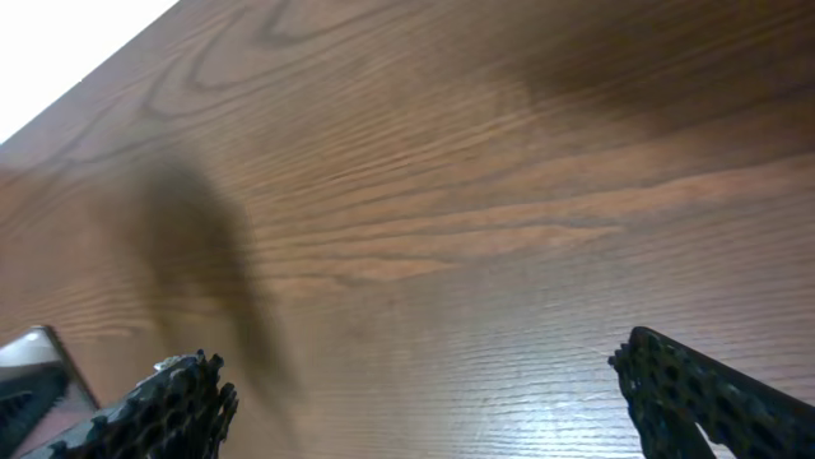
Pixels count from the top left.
How far back from the lens is the phone in centimetres? Round it.
Answer: 24 cm
Sideways move to line up with the phone, please. Give it in centimetres. Round it.
Answer: left: 21 cm
Need the vertical delta between the gripper's pointing axis and the phone in gripper coordinates. Give it in centimetres. Round it.
Answer: down: 12 cm
